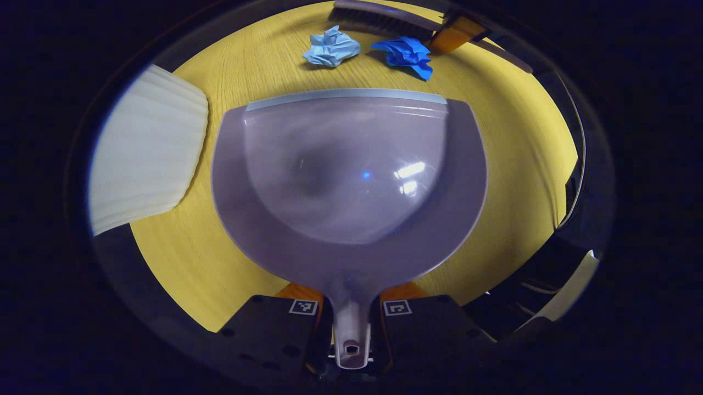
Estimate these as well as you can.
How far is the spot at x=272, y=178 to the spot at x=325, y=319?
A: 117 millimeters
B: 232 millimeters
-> A
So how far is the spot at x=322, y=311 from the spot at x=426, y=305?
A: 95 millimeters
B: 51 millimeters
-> B
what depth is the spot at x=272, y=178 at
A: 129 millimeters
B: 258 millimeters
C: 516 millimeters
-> A
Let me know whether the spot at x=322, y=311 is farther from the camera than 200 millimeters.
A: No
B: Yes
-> A
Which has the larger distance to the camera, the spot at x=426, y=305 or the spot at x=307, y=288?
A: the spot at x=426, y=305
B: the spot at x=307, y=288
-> B
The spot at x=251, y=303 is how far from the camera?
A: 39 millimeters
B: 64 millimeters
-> B
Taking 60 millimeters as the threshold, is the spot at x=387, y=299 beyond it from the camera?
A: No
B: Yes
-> B
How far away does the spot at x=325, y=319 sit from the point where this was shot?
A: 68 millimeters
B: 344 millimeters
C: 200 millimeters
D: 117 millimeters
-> A
